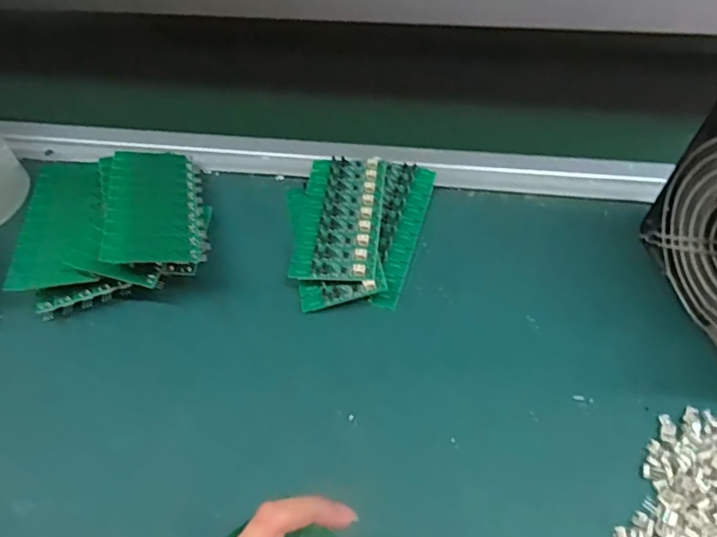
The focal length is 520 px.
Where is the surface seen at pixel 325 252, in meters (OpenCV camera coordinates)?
(-0.025, -0.011, 0.387)

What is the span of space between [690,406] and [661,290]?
8.9 centimetres

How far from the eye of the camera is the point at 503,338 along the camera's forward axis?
1.208 ft

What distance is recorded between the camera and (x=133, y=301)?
39.5cm

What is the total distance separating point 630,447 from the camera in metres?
0.318

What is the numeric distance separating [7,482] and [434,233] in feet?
1.304

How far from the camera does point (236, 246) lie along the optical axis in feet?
1.374

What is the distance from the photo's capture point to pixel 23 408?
0.405m

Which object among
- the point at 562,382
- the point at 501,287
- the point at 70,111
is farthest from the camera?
the point at 70,111

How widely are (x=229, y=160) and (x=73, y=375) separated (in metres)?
0.220

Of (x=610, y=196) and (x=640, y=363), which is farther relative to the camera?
(x=610, y=196)

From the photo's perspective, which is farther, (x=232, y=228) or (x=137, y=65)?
(x=137, y=65)

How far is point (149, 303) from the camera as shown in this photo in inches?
15.73

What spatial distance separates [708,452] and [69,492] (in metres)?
0.473

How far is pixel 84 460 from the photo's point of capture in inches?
17.32

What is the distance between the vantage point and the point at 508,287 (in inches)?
15.50

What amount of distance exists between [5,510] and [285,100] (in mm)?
750

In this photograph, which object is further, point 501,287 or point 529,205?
point 529,205

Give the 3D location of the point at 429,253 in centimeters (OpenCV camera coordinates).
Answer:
(5.5, -1.1, 41.0)

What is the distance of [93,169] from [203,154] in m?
0.090

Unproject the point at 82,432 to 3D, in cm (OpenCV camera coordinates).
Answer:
(-22.9, 13.6, 43.4)

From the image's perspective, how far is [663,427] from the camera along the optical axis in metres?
0.322

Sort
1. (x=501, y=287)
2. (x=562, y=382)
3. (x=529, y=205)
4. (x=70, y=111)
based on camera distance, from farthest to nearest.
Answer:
1. (x=70, y=111)
2. (x=529, y=205)
3. (x=501, y=287)
4. (x=562, y=382)
